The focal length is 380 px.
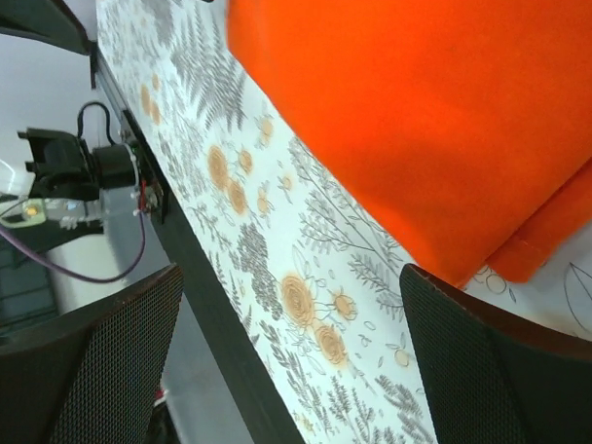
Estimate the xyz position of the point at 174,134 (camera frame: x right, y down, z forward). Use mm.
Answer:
(-136, -98, 428)

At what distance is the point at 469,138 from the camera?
12.9 centimetres

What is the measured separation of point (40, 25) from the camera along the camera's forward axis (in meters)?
0.167

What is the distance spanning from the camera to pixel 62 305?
2355 millimetres

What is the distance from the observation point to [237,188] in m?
0.327

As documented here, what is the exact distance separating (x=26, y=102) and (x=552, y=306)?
0.837 meters

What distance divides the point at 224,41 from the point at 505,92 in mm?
237

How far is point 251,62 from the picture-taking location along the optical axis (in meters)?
0.240

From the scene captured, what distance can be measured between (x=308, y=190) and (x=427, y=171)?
0.109m

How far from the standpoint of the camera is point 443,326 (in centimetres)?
10.6

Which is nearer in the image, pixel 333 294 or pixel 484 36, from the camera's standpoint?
pixel 484 36

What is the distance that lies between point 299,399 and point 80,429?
0.262 meters

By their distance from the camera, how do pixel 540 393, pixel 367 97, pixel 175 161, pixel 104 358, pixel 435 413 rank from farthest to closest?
pixel 175 161, pixel 367 97, pixel 435 413, pixel 104 358, pixel 540 393

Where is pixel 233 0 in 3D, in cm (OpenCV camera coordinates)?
(-3.9, -13.9, 23.8)

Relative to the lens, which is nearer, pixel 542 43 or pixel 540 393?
pixel 540 393

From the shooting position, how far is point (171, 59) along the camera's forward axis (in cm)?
39.0

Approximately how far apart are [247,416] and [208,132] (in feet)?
1.008

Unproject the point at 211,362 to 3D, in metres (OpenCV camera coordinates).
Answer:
(-0.108, 0.181, 0.488)

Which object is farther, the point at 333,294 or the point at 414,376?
the point at 333,294

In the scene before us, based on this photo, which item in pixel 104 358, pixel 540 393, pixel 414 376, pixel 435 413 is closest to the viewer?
pixel 540 393

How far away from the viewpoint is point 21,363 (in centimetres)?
6.2

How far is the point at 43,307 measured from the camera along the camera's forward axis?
2.328 metres

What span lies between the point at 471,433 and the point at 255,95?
9.55 inches
